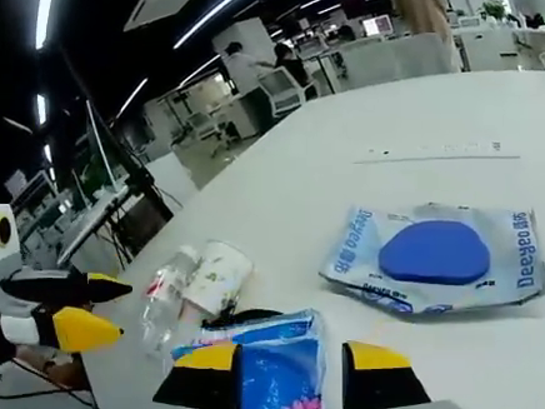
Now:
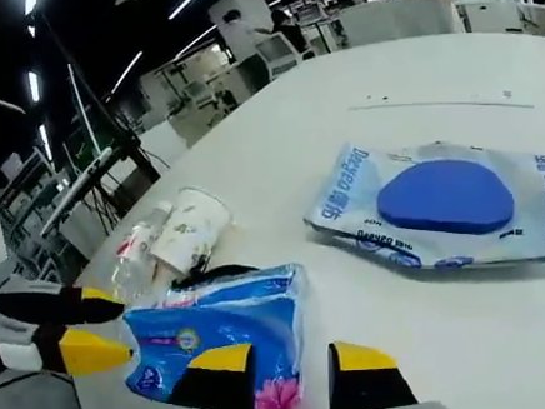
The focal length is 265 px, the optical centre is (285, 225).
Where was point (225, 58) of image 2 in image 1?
[228, 88]
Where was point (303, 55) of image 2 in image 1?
[305, 90]
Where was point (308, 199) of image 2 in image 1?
[320, 255]
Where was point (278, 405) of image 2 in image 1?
out of view
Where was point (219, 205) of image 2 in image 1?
[242, 256]
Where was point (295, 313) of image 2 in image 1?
[318, 350]
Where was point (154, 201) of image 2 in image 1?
[174, 244]
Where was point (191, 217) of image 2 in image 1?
[220, 267]
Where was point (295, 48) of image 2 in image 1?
[297, 82]
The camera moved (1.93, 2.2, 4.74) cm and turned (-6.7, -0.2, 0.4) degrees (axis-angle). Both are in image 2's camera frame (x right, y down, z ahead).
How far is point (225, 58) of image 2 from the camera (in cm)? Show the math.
Match in image 1: (228, 88)
Lens distortion: too large to triangulate
Depth ≈ 447.5 cm
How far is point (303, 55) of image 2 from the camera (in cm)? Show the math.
Match in image 1: (305, 90)
Lens distortion: too large to triangulate
Depth ≈ 240.6 cm
